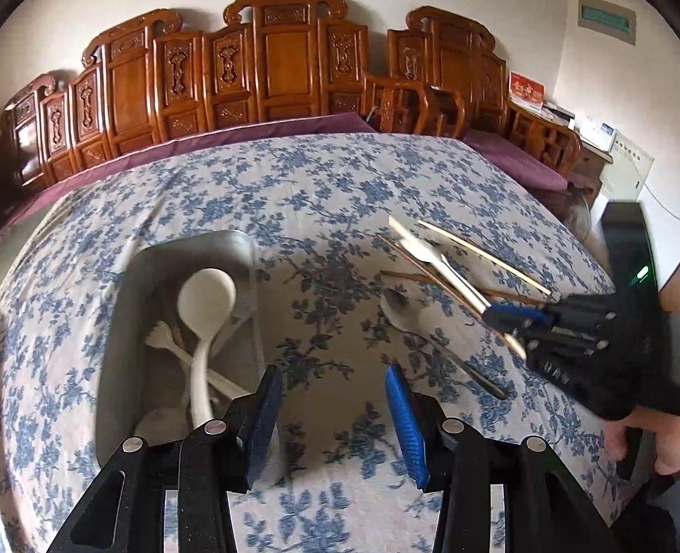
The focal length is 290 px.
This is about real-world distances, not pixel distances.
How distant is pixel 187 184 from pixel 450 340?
0.462 meters

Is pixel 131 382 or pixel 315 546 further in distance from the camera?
pixel 131 382

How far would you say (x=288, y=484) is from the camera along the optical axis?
151 millimetres

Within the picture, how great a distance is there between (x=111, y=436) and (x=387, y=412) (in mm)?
199

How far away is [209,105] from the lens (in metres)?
0.973

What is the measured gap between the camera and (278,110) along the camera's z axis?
1069 millimetres

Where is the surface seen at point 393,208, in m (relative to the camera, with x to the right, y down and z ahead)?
(0.073, -0.095, 0.387)

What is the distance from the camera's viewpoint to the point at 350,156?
512 mm

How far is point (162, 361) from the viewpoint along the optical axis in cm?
20.7

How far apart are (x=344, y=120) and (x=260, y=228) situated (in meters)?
0.915

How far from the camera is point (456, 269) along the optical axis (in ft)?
1.007

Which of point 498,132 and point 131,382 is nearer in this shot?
point 131,382

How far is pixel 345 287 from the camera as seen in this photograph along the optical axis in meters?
0.278

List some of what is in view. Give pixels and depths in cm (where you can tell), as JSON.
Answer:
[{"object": "blue-flowered tablecloth", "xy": [317, 201], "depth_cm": 38.8}, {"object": "green light", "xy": [643, 272]}, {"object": "white ladle-like spoon", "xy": [207, 295], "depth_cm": 23.3}, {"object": "purple cloth", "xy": [251, 133], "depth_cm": 93.9}, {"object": "white fork", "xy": [162, 333], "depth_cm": 20.3}, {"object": "grey tray", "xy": [223, 237], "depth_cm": 24.7}]

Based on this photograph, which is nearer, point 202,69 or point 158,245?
point 158,245

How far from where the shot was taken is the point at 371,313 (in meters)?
0.257

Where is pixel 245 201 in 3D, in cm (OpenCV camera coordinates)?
(-13.3, -10.8, 38.4)

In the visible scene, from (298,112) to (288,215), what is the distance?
97.3 centimetres
